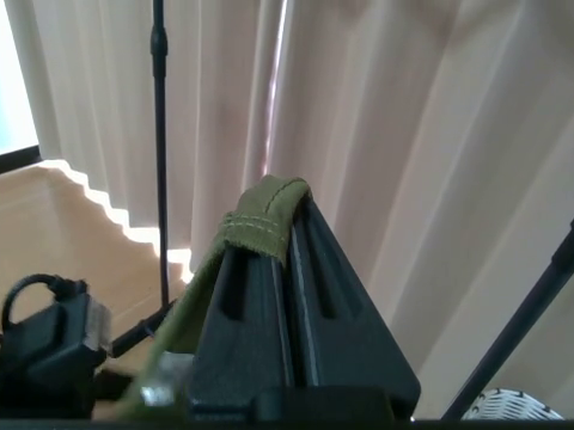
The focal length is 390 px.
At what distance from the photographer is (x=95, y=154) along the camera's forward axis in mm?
1262

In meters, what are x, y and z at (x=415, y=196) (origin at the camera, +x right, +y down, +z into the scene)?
(0.226, -0.032, 0.715)

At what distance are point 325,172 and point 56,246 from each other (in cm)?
100.4

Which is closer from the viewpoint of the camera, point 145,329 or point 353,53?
point 353,53

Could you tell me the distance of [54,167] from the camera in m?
1.543

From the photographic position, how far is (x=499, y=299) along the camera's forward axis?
2.303ft

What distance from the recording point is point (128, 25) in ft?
2.902

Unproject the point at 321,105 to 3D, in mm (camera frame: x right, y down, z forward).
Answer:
(61, -199, 718)

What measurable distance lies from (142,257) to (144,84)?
0.580 metres

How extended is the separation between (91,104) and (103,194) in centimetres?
35.1

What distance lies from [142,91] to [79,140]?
0.409 m

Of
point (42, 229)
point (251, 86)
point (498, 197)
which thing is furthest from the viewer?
point (42, 229)

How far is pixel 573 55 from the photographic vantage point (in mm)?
510

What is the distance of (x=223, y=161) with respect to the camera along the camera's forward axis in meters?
0.883

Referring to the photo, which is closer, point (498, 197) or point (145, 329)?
point (498, 197)

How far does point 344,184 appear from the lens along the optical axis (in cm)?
77.4

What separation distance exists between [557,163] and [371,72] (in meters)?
0.294

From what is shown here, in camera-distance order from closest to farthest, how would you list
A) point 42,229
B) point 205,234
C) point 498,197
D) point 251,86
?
1. point 498,197
2. point 251,86
3. point 205,234
4. point 42,229

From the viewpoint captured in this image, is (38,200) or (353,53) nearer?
(353,53)

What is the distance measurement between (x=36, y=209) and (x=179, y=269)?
66.6cm

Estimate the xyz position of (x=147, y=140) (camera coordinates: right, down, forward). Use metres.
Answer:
(-0.400, -0.214, 1.081)

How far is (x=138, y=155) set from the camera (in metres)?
1.126

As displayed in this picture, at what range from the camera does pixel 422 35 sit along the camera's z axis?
0.571 meters
